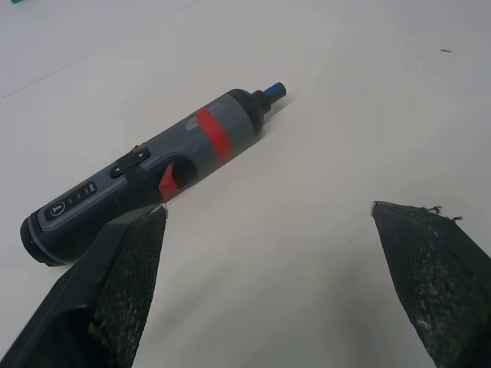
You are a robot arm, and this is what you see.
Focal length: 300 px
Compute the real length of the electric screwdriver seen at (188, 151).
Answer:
17.4 cm
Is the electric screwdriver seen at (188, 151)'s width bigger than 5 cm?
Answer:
no
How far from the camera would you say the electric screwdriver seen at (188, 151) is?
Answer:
16.8 cm
